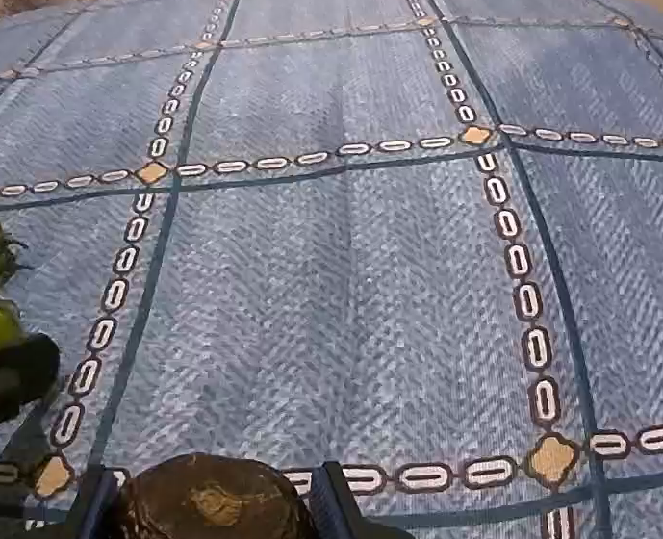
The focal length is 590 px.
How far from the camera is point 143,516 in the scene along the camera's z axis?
9.8cm

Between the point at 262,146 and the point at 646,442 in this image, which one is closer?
the point at 646,442

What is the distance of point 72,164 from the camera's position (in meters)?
0.235

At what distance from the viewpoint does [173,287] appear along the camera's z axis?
0.181 meters

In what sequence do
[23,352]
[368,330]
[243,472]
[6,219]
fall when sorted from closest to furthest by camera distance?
[243,472]
[23,352]
[368,330]
[6,219]

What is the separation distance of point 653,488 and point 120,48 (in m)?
0.346

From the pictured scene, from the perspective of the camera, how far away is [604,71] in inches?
10.42

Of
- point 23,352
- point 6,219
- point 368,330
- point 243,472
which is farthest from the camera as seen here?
point 6,219

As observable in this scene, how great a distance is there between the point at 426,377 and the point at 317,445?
0.034 m

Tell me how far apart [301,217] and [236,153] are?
0.050 meters

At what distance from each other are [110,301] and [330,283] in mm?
69

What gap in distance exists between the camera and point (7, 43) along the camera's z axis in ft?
1.209

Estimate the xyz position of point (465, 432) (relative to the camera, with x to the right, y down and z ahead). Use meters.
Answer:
(0.034, 0.039, 0.139)

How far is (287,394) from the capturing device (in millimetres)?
150

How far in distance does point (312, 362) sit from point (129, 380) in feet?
0.168

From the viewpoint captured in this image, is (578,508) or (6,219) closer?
(578,508)

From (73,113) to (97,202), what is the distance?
0.272 ft

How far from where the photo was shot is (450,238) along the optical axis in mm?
186

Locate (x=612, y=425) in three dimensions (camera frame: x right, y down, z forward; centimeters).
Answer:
(7.2, 3.6, 13.4)

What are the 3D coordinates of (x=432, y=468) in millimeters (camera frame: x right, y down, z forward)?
(25, 46, 133)

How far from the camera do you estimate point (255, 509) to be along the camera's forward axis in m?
0.103

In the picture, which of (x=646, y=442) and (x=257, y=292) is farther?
(x=257, y=292)

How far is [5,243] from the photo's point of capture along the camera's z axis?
0.184 meters
